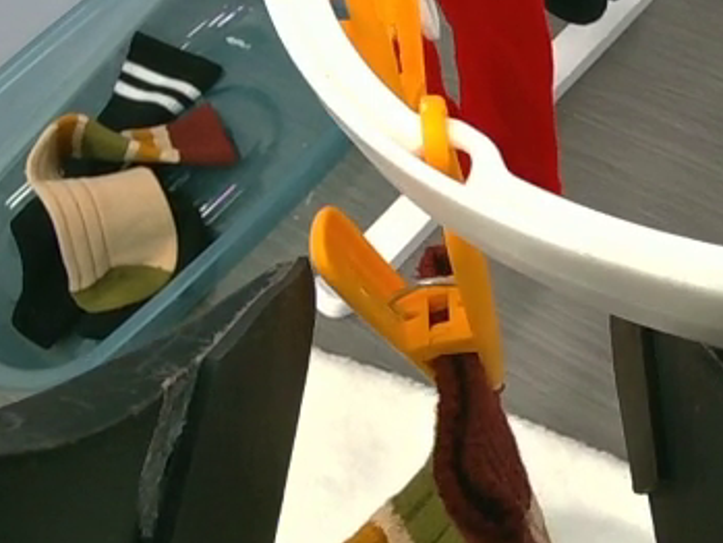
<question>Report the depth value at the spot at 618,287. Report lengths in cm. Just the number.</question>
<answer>10.4</answer>
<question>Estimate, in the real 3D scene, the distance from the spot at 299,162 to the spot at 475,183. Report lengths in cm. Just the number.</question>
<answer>50.4</answer>
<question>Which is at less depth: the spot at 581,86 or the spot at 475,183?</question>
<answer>spot at 475,183</answer>
